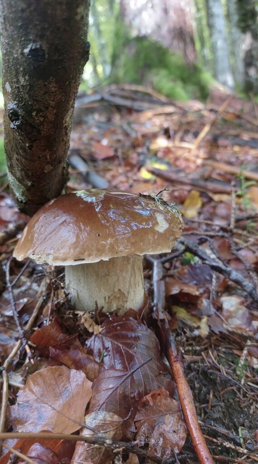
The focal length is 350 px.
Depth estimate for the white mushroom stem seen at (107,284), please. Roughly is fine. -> 0.26 m
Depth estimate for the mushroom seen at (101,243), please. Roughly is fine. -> 0.22 m
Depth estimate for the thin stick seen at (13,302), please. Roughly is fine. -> 0.27 m
